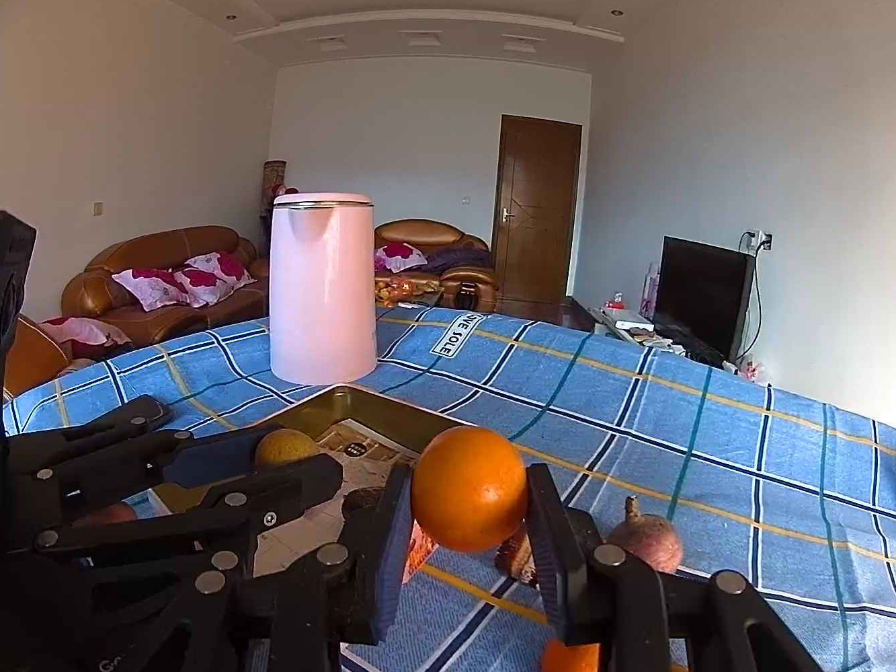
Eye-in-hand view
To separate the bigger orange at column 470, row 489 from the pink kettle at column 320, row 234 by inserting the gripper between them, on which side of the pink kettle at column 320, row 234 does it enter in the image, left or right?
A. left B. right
B
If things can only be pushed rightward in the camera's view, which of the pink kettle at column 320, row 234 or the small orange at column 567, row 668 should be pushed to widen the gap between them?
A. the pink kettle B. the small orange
B
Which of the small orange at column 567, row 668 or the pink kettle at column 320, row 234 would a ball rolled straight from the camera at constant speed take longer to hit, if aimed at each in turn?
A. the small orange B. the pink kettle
B
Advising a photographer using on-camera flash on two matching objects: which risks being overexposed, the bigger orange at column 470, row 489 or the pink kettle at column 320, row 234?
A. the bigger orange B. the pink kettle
A
